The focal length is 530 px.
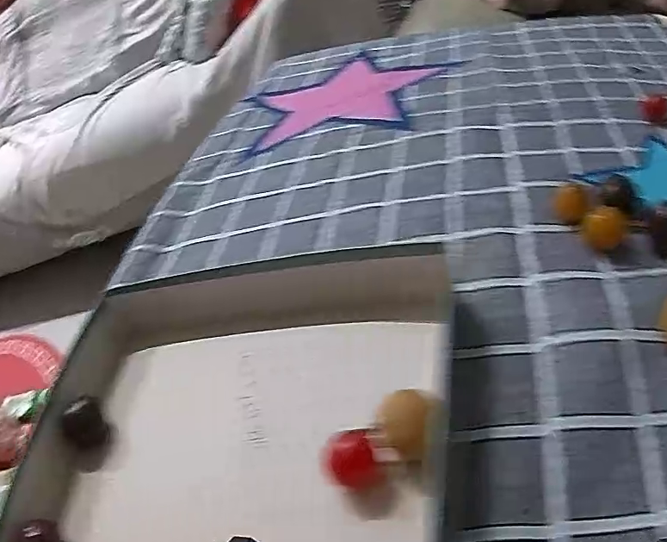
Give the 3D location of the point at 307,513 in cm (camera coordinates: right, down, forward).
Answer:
(-1.3, 9.2, 19.0)

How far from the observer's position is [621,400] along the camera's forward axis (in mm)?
185

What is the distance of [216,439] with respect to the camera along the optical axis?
0.761 ft

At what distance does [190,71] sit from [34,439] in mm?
1042

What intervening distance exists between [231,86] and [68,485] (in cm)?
91.2

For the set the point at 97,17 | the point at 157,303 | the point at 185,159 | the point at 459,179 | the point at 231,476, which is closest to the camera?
the point at 231,476

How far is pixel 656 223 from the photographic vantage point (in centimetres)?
23.3

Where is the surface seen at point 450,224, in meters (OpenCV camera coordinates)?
(0.066, -0.028, 0.301)

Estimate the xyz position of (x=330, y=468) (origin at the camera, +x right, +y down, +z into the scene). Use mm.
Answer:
(-2, 71, 185)

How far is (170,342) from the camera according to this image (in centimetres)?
29.5

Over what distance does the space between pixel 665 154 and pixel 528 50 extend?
242 mm

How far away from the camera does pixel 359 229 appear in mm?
323

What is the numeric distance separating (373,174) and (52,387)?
244 millimetres

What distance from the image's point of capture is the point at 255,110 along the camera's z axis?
1.747 feet

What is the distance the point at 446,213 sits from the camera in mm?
310

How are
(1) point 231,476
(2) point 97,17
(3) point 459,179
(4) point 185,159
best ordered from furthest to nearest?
(2) point 97,17, (4) point 185,159, (3) point 459,179, (1) point 231,476

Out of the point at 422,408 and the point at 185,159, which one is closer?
the point at 422,408

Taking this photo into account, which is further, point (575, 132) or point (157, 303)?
point (575, 132)

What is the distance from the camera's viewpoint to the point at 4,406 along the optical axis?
2.112 feet

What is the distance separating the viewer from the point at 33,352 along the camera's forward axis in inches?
28.67

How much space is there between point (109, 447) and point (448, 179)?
0.839ft

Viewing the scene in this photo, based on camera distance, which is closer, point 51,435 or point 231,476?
point 231,476

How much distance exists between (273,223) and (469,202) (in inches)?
5.13
